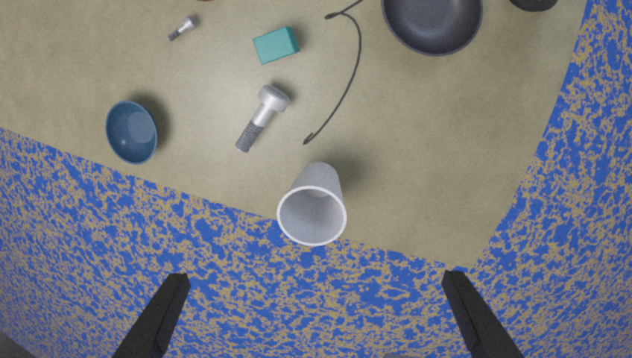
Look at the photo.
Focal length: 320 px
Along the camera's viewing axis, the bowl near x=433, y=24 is 331 millimetres out.
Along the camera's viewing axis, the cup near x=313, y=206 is 420 millimetres out.
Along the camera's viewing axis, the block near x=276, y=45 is 327 millimetres out.
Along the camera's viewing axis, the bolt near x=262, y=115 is 373 millimetres out.
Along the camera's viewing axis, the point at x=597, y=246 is 1319 millimetres out.
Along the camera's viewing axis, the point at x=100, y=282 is 1778 millimetres out.
